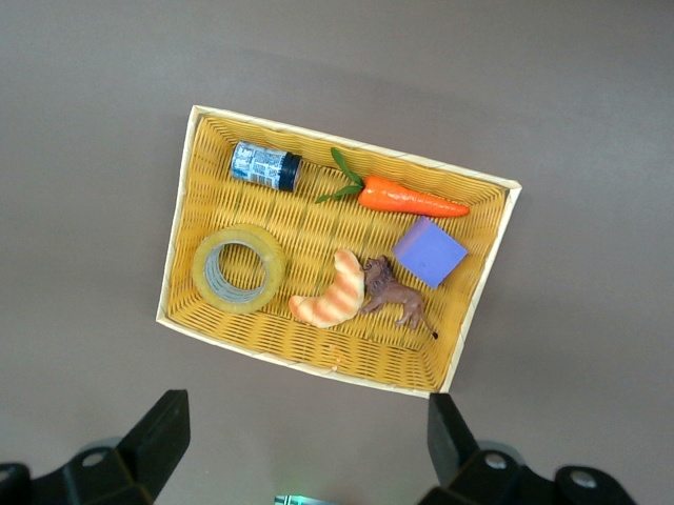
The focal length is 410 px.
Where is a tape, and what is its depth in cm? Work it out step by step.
Pixel: (225, 297)
Edges: (220, 230), (259, 308)
Apparent size = √((259 - 220)² + (308 - 230)²) = 87 px
Real size ≈ 11.0 cm
Depth = focal length × real size / apparent size = 410 × 11.0 / 87 = 51.8 cm
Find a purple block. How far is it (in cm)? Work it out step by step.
Pixel: (427, 251)
Edges: (406, 233), (450, 271)
Apparent size = √((450 - 406)² + (271 - 233)²) = 58 px
Real size ≈ 7.2 cm
Depth = focal length × real size / apparent size = 410 × 7.2 / 58 = 50.9 cm
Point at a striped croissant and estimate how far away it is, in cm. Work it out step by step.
Pixel: (340, 302)
Edges: (306, 322), (360, 268)
Apparent size = √((360 - 306)² + (322 - 268)²) = 76 px
Real size ≈ 10.3 cm
Depth = focal length × real size / apparent size = 410 × 10.3 / 76 = 55.6 cm
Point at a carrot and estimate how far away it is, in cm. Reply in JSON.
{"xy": [380, 194], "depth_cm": 50.0}
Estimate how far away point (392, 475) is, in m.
0.620
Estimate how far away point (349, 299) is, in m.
0.530
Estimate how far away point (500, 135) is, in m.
0.516
